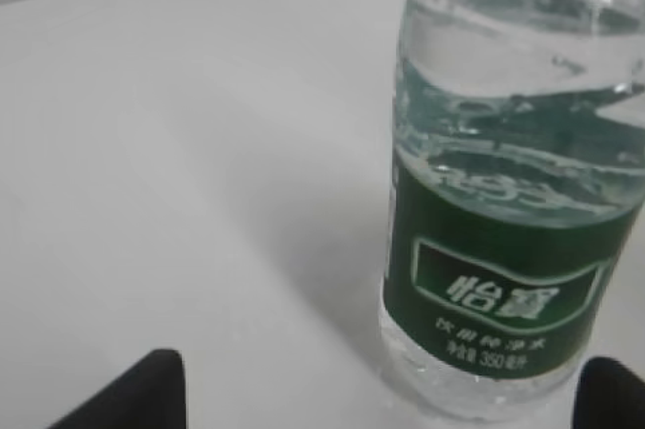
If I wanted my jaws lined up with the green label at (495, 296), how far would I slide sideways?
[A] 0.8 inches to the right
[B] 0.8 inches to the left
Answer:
A
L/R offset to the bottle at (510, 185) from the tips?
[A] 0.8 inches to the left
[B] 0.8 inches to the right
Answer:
B
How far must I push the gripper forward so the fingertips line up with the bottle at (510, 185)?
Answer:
0.4 inches
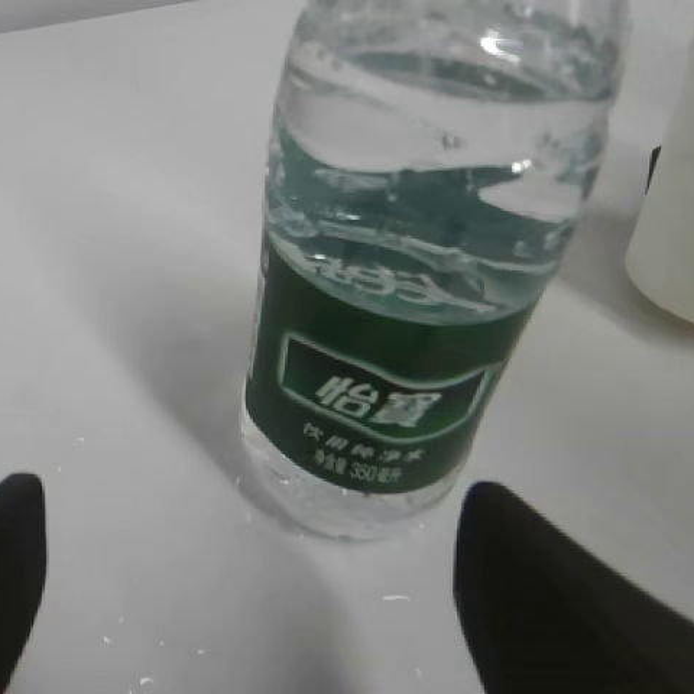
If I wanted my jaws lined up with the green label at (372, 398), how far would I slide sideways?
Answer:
0.8 inches to the right
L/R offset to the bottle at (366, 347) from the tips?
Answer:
0.7 inches to the right
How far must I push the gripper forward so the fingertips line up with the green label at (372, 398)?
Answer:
0.6 inches
